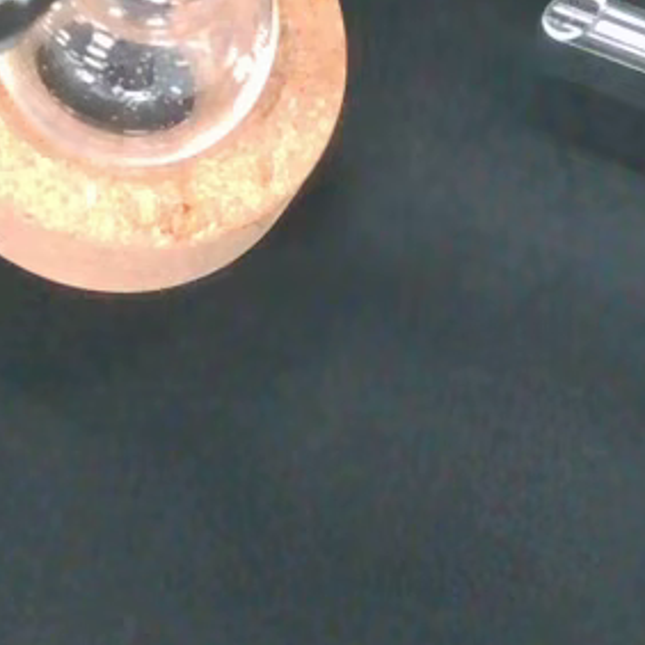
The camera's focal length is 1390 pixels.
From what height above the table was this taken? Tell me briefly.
The camera is at 25.6 centimetres.
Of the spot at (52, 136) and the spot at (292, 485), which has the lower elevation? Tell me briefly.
The spot at (292, 485) is lower.
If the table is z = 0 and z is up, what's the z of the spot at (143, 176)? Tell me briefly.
Its height is 2.9 centimetres.
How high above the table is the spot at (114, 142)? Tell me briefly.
Its height is 2.9 centimetres.
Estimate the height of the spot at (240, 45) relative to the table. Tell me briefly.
It's 3.7 centimetres up.
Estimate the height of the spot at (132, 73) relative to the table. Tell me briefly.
It's 3.5 centimetres up.
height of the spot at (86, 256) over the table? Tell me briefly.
Its height is 1.9 centimetres.
